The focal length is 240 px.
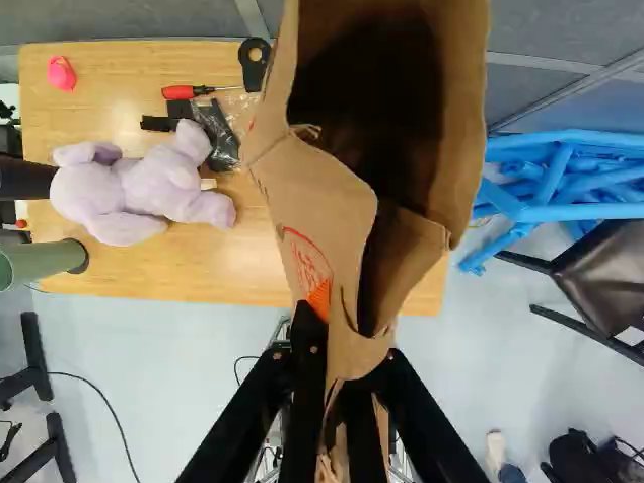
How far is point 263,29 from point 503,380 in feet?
6.448

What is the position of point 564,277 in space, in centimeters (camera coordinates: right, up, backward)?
(90.9, -13.4, -84.7)

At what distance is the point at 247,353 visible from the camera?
4.661ft

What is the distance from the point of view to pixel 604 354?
1.315 m

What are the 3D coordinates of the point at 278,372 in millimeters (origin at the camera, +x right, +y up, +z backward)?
(-21, -64, -116)

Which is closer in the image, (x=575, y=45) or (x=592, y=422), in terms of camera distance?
(x=575, y=45)

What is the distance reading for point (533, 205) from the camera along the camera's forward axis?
90.0cm

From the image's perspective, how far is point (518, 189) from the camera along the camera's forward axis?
1.152 m

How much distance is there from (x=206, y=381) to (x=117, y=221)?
53.89 inches

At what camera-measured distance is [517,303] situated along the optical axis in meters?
1.304

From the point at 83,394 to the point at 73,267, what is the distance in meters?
1.570

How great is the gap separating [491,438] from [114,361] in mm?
2363

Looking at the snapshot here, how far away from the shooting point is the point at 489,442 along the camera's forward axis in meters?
1.360

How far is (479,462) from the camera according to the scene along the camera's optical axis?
143.1 centimetres

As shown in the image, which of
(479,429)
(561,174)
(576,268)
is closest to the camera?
(576,268)

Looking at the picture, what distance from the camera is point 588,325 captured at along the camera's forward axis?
894 mm

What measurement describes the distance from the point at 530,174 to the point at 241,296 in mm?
1269

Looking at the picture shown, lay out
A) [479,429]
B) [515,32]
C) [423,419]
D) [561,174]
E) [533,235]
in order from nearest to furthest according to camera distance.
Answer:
[423,419] < [515,32] < [561,174] < [533,235] < [479,429]

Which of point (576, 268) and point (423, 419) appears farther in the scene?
point (576, 268)

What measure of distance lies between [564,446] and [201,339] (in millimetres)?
2364

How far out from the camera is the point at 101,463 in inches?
61.55

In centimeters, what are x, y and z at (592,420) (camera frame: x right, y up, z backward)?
(176.7, -116.7, -136.7)

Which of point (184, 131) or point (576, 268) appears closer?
point (184, 131)
